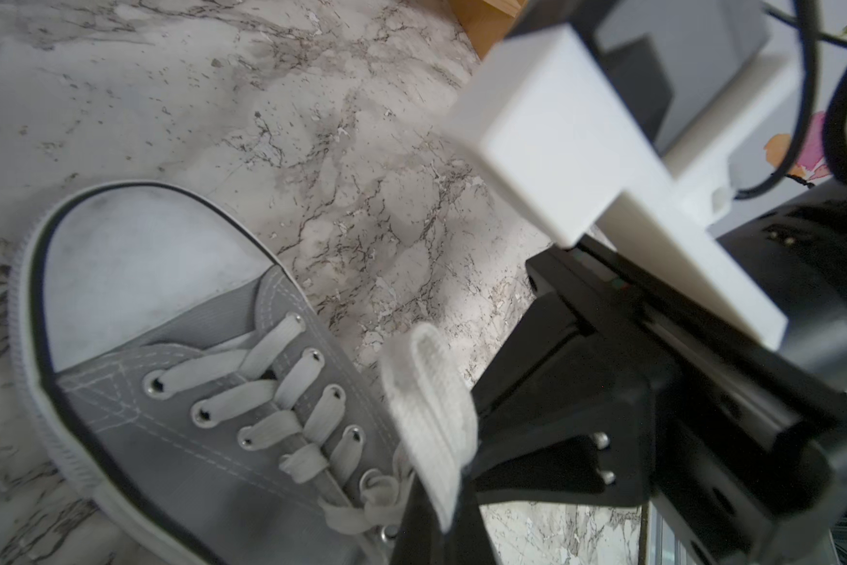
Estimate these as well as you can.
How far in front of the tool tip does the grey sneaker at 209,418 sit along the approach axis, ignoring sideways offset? ~0.019 meters
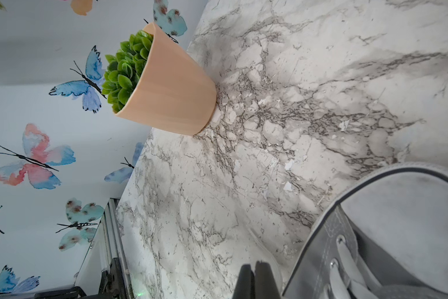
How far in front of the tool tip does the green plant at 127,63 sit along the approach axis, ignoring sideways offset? ~0.248 meters
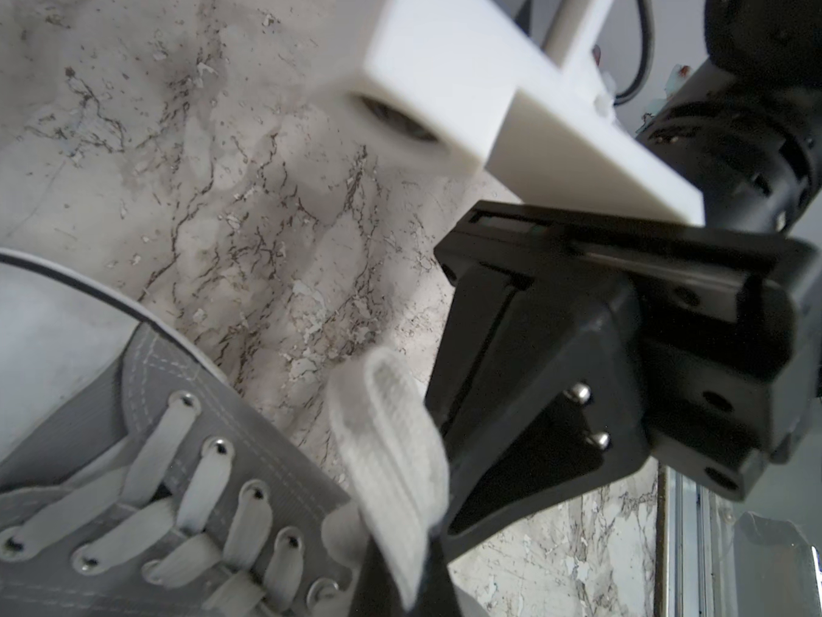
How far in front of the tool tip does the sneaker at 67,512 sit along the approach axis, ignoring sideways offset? ~0.006 meters
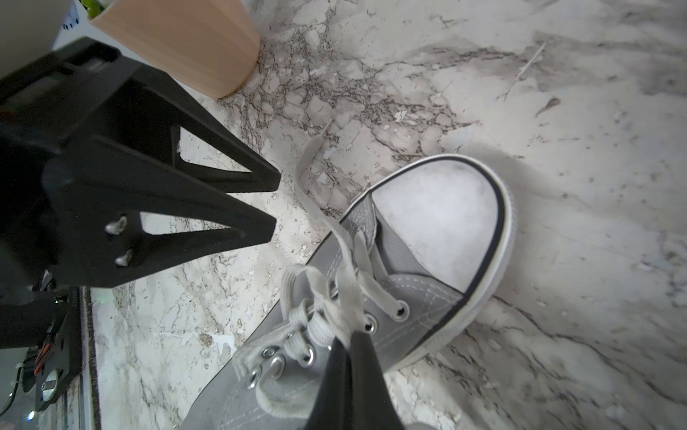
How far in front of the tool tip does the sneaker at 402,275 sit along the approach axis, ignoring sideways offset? ~0.027 meters
